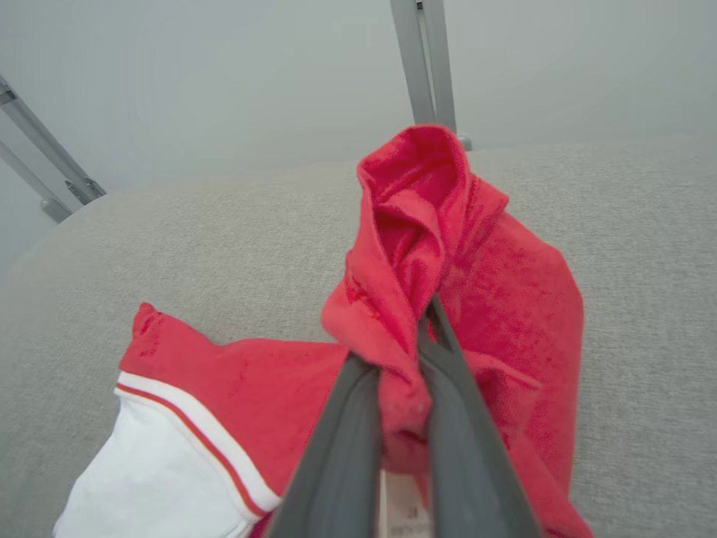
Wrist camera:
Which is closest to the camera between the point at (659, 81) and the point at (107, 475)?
the point at (107, 475)

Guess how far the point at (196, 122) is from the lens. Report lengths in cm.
83.0 centimetres

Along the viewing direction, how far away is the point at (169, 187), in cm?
54.2 centimetres

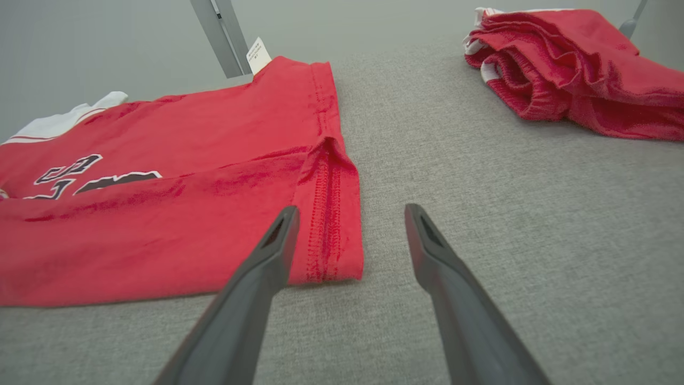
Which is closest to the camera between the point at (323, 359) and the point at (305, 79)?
the point at (323, 359)

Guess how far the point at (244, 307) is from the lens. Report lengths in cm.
6.5 centimetres

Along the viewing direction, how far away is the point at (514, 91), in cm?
21.0 centimetres

